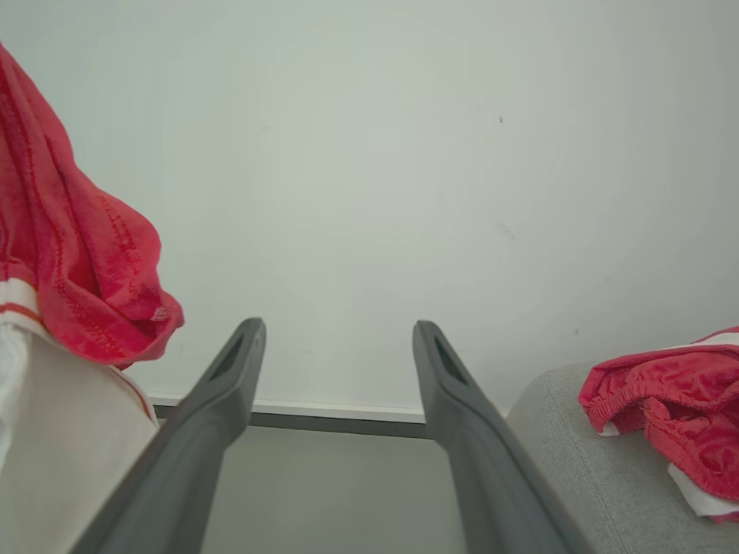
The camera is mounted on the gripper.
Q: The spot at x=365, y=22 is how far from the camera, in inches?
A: 21.2 inches
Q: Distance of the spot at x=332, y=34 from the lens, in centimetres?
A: 54.6 centimetres
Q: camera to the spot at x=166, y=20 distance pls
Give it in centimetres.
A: 56.2 centimetres
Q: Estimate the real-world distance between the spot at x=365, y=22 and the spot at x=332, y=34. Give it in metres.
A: 0.048 metres
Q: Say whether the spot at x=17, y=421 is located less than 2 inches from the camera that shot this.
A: no
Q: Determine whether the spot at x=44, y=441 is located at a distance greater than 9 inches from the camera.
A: no
